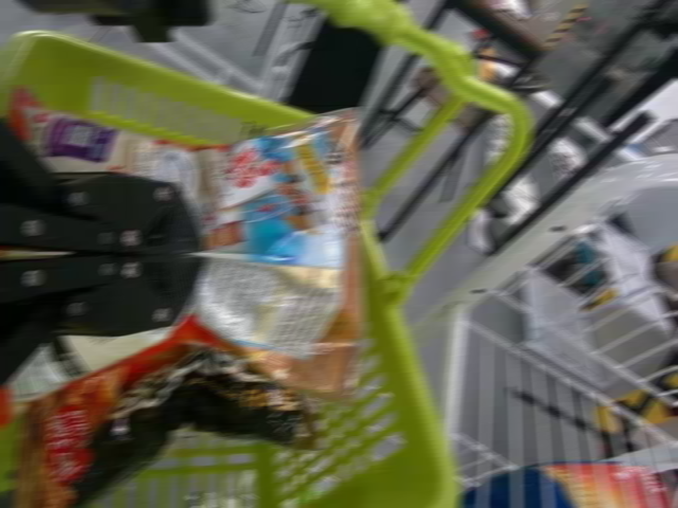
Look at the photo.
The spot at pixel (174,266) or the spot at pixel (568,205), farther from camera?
The spot at pixel (568,205) is further away.
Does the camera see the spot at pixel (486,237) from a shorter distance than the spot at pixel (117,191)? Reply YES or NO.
NO.
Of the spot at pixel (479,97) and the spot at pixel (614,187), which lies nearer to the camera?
Looks like the spot at pixel (479,97).
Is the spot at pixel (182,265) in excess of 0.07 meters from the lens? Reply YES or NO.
YES.
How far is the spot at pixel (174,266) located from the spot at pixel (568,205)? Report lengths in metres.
Around 0.226 meters, point to point.
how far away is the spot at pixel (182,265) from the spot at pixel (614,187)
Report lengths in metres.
About 0.232 meters, straight-line.
